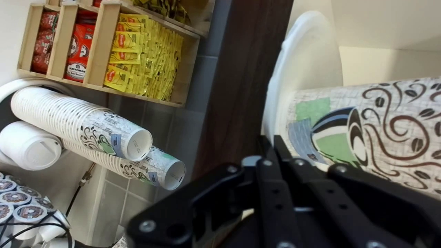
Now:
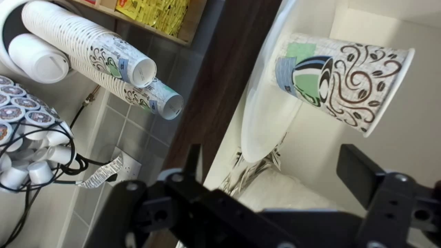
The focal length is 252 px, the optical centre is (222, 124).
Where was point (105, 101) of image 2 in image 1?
[104, 176]
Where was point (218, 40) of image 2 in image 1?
[215, 107]
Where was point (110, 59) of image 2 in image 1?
[102, 136]
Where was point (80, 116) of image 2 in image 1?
[77, 198]
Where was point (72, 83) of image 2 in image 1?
[67, 163]
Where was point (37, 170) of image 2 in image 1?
out of view
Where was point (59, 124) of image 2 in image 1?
[52, 214]
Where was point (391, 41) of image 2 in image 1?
[393, 70]
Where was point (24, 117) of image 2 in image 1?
[12, 215]
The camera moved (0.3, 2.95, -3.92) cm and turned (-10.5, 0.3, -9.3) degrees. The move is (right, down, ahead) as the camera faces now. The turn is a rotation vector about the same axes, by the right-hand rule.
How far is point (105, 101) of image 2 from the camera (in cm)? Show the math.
In image 1: (104, 176)
Lens distortion: small
Corrected for the turn = (104, 176) rotated by (10.5, -0.3, 9.3) degrees = (101, 110)
Parallax in y = 110 - 101 = 9 px, too small to triangulate
Estimated depth ≈ 79.8 cm
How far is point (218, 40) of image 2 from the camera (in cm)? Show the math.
In image 1: (215, 107)
Lens distortion: small
Corrected for the turn = (215, 107) rotated by (10.5, -0.3, 9.3) degrees = (220, 59)
Parallax in y = 59 - 40 = 19 px
Pixels from centre = 59 - 124 = -65 px
Depth = (focal length × move down - pixels from centre × move ahead) / parallax = (252 × 2.95 - (-65) × (-3.92)) / 19 = (743.4 - 254.8) / 19 = 488.6 / 19 = 25.7 cm
